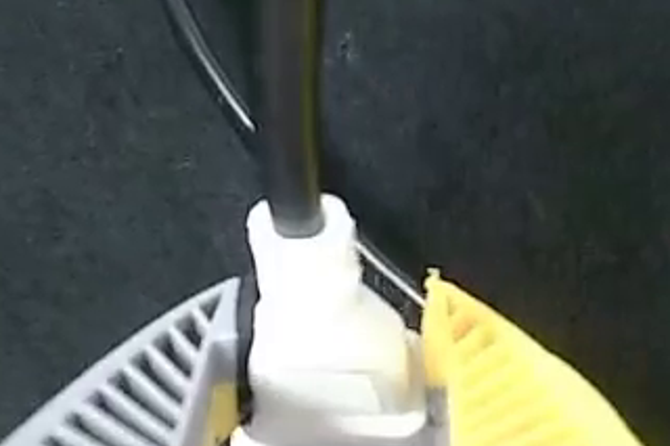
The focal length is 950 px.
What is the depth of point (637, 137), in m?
0.166
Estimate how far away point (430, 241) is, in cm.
16.1
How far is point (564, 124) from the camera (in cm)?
16.9
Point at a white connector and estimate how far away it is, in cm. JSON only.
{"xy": [333, 365], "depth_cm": 11.4}
